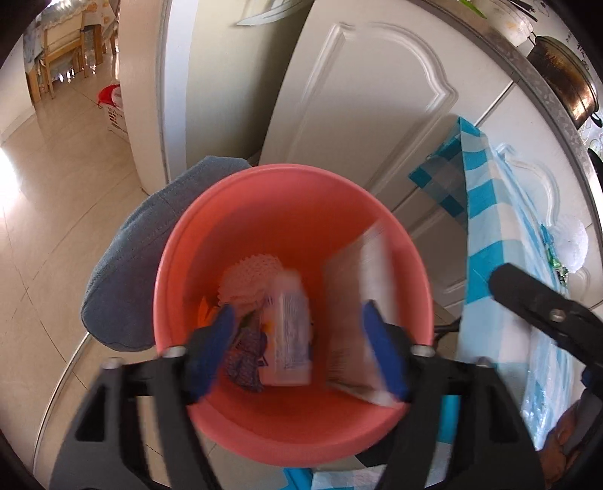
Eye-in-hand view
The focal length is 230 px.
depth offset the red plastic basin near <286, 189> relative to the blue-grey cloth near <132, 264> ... 52 millimeters
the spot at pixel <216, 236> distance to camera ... 195 millimeters
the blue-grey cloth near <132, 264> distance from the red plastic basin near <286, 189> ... 145 millimeters
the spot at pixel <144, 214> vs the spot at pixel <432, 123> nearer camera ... The spot at pixel <144, 214>
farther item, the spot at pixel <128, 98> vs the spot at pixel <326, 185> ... The spot at pixel <128, 98>
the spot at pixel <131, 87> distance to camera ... 295 millimeters
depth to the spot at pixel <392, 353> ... 75 millimeters
